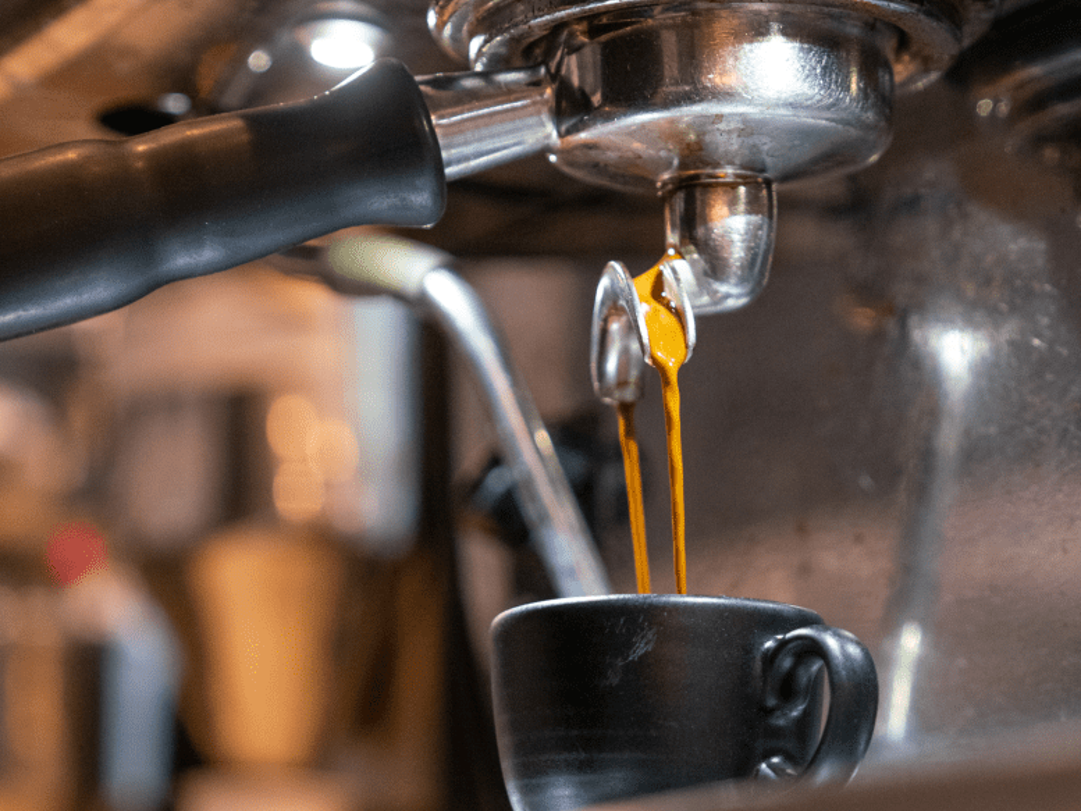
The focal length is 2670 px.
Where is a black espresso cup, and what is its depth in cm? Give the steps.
Location: (672, 697)
Edges: (494, 703), (875, 689)
Size in pixels = √((875 - 494)² + (703 - 689)²) = 381 px
Actual size ≈ 7.2 cm
Depth = focal length × actual size / size in pixels = 2670 × 7.2 / 381 = 50.5 cm
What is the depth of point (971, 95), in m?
0.62
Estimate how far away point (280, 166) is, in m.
0.51
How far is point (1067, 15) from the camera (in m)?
0.58
